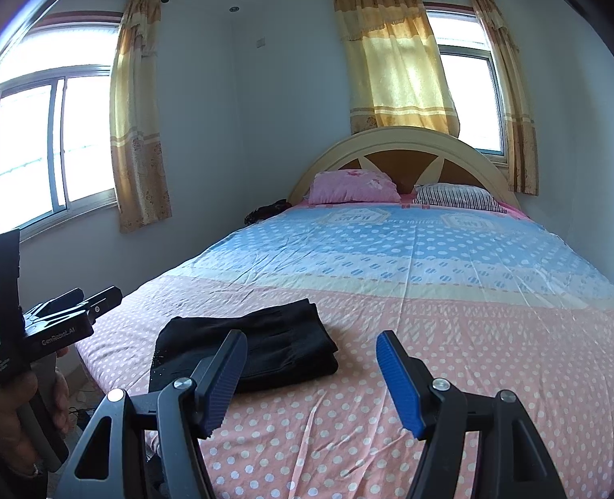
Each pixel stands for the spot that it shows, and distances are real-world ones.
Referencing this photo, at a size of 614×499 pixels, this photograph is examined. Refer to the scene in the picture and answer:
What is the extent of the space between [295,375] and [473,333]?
0.30 meters

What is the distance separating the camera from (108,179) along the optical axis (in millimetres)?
1141

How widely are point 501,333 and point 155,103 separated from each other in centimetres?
198.1

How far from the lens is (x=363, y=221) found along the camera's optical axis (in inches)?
43.20

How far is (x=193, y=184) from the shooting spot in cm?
171.9

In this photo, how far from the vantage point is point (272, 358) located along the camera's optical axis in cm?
33.3

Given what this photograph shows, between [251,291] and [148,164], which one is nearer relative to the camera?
[251,291]

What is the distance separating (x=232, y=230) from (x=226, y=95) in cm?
129.7

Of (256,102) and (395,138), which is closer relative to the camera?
(395,138)

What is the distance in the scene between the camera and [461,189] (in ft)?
4.53

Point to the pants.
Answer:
[251,346]

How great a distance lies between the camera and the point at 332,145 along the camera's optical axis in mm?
1892

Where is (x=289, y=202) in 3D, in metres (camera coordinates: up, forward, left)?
(0.413, 2.178, 0.158)

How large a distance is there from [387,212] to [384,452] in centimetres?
117.9

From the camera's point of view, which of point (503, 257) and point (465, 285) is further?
point (503, 257)

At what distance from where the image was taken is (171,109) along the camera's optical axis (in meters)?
1.41

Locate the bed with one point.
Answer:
(428, 274)

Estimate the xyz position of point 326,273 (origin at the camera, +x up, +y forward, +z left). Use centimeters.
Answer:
(-6.0, 63.3, -5.1)

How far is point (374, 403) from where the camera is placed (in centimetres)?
25.7
